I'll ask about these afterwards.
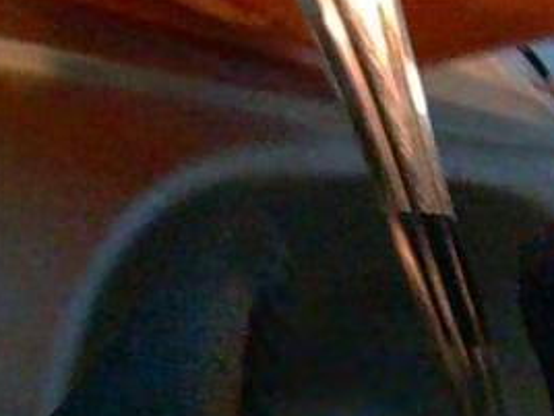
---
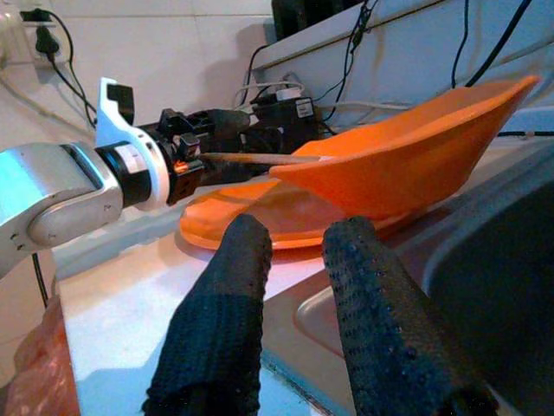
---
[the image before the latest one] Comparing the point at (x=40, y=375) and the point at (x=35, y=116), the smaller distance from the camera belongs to the point at (x=40, y=375).
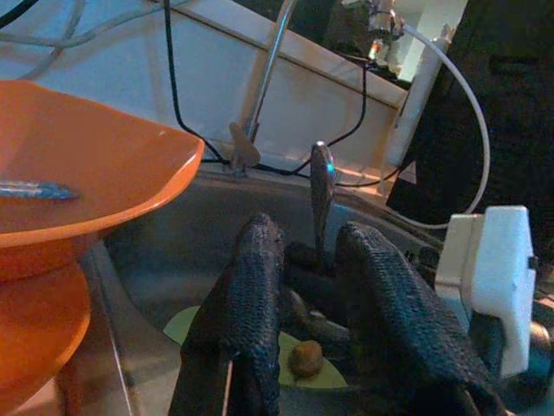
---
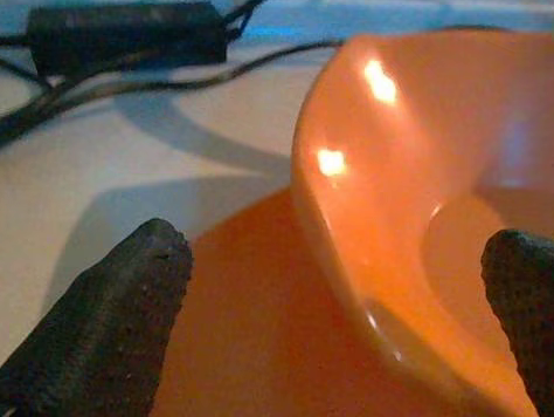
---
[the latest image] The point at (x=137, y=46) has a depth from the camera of 13.4 in.
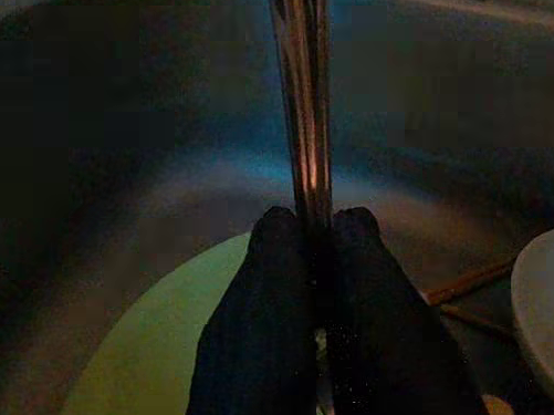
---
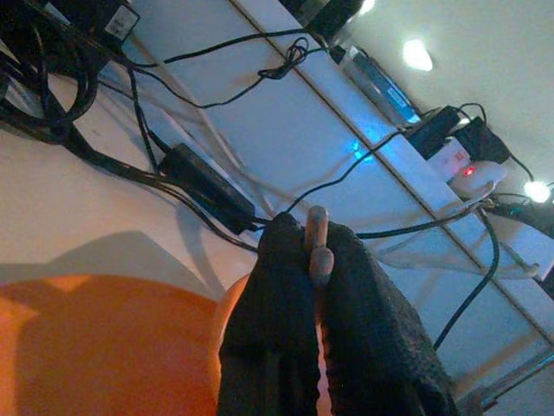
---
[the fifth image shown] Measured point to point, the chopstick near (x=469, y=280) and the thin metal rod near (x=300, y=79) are 11.6 in apart.
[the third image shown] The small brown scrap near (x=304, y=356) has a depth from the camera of 17.4 in.
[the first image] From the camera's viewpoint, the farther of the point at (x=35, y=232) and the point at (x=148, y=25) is the point at (x=148, y=25).
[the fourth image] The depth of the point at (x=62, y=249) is 8.1 in.
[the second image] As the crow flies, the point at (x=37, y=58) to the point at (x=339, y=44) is 22.3 in.
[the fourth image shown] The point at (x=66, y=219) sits 8.7 in from the camera.
